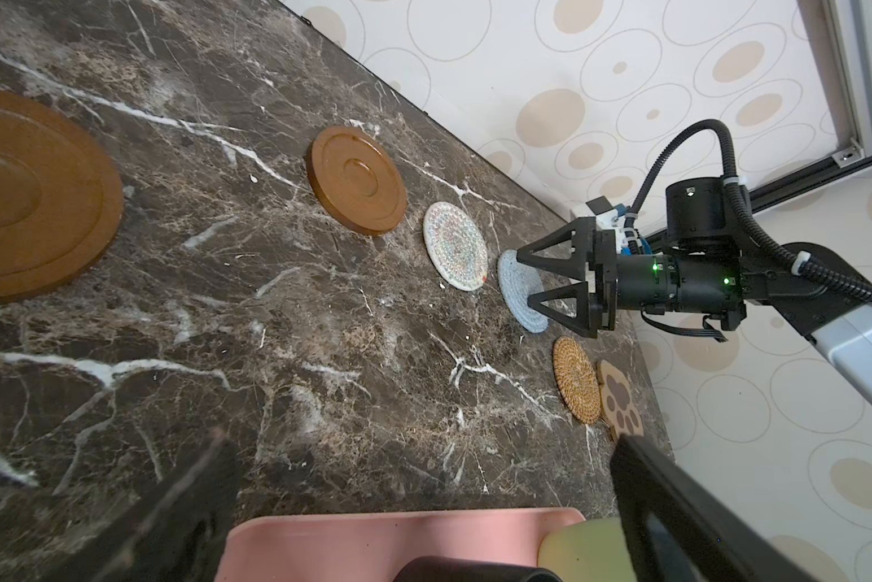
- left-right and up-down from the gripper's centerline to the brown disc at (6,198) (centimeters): 21.1 left, 2.1 up
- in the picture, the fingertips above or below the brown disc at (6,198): below
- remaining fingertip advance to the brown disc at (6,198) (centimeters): 12.3
